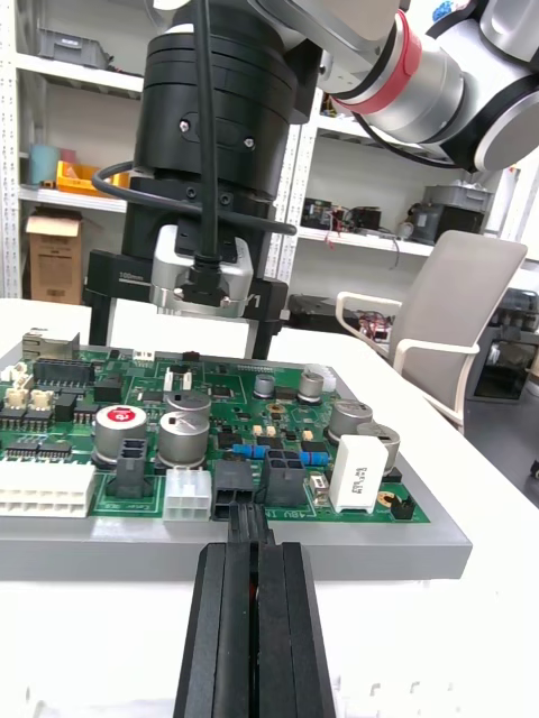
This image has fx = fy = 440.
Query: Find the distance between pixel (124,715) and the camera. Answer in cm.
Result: 15.6 centimeters.
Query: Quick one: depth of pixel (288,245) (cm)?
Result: 235.2 centimeters.
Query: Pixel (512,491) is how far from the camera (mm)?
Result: 474 millimeters.
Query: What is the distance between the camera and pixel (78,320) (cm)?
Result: 77.2 centimeters.
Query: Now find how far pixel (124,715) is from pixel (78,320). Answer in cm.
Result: 70.4 centimeters.
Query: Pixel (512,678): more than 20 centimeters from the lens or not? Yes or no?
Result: Yes.
